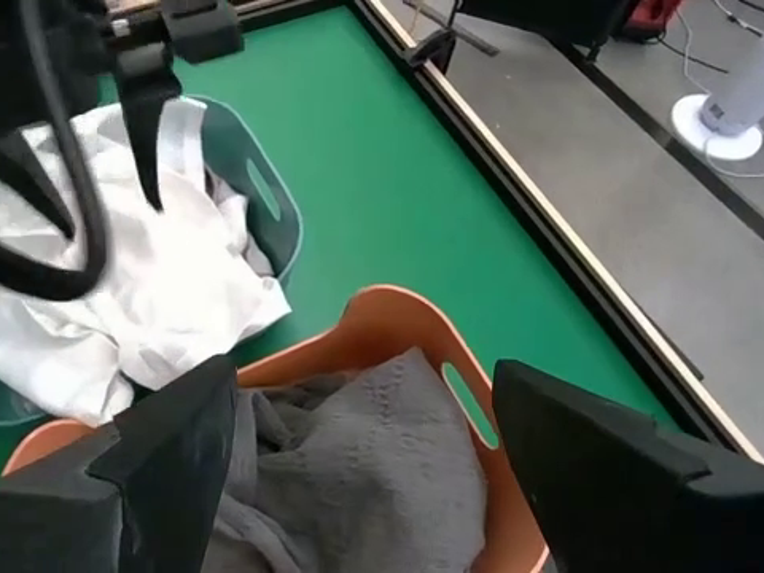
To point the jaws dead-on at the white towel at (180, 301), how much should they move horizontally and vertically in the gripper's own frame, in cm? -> Left 11.0 cm, down 7.9 cm.
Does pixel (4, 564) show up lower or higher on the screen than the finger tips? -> Lower.
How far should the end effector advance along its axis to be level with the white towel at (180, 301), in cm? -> 24.1 cm.
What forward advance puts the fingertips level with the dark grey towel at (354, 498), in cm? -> 12.8 cm.
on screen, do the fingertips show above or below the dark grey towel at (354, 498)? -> Above.
